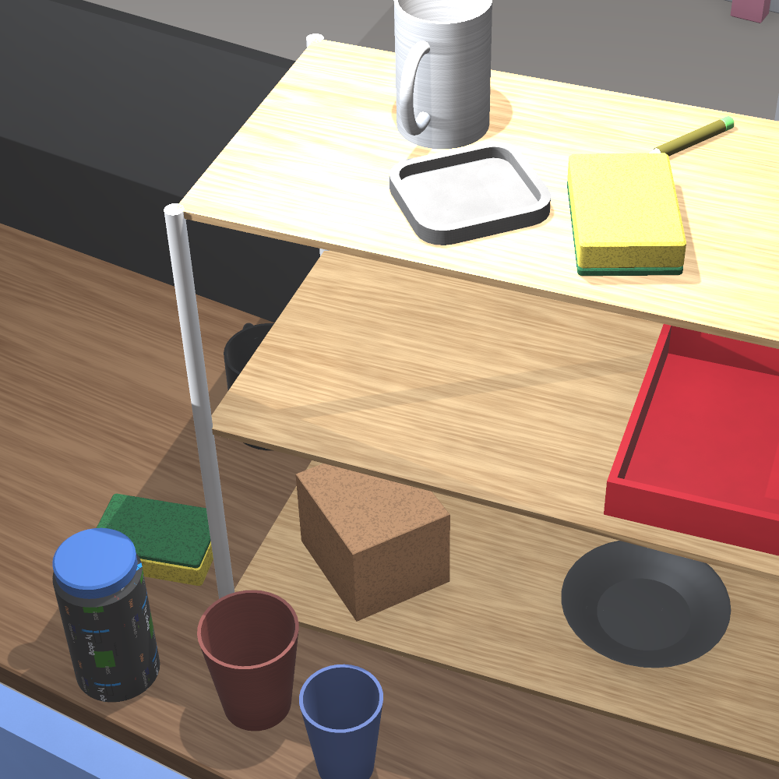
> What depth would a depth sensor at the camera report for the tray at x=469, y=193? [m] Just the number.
1.16
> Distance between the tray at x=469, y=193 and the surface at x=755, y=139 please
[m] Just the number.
0.23
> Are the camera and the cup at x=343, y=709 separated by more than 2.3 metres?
No
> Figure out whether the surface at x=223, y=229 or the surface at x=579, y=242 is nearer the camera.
surface at x=579, y=242
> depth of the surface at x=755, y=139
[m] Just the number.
1.21
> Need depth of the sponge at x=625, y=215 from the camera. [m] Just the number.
1.10
